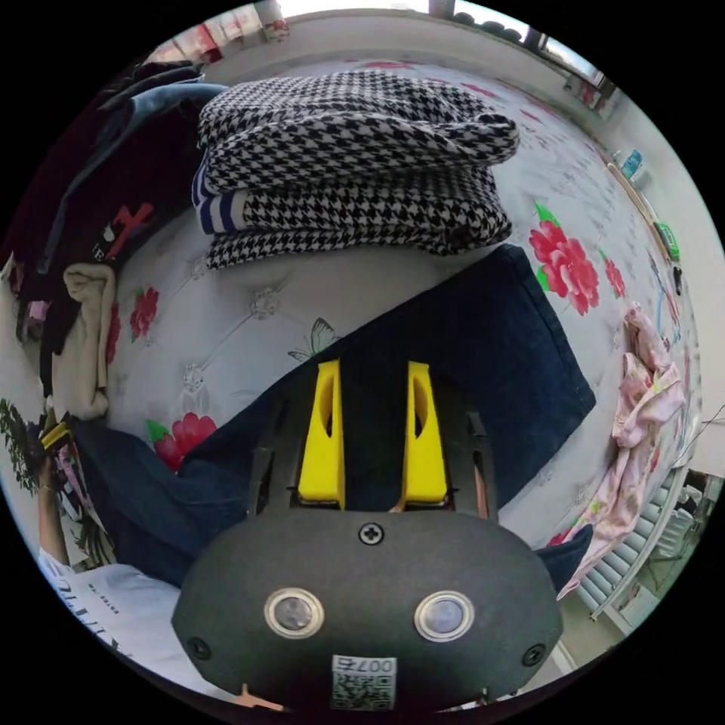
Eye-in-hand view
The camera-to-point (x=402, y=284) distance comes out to 182 mm.
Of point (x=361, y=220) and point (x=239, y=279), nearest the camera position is point (x=361, y=220).
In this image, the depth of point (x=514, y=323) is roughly 169 mm.
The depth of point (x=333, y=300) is 185 mm.
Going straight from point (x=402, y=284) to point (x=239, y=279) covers 172 mm.
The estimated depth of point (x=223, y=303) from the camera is 192 mm.
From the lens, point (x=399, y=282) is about 183 mm away.
